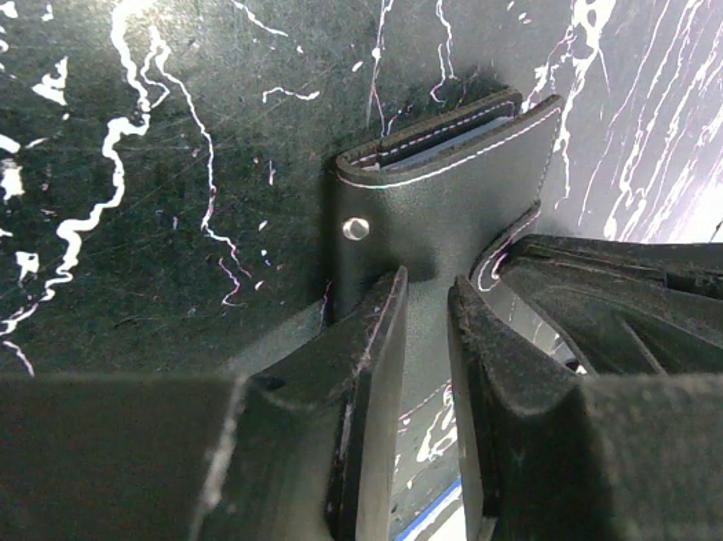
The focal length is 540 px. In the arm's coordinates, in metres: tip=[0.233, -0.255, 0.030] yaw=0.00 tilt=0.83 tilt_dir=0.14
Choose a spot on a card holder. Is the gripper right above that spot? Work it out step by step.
Card holder: at (441, 190)
Where the gripper would land: (419, 279)
Error right in the picture ≈ 0.008 m
Error up in the picture ≈ 0.028 m
Picture right, in the arm's axes = (cos(yaw), sin(yaw)) = (cos(0.00), sin(0.00)) = (1.000, 0.000)
Picture up, in the arm's axes = (-sin(yaw), cos(yaw)) = (0.000, 1.000)
Move = error right · picture right + error up · picture up = 0.008 · (1.000, 0.000) + 0.028 · (0.000, 1.000) = (0.008, 0.028) m
New position = tip + move = (0.233, -0.255) + (0.008, 0.028) = (0.241, -0.227) m
Length of the move = √(0.008² + 0.028²) = 0.029 m
Lined up (within 0.02 m)? 0.029 ≥ 0.02, so no
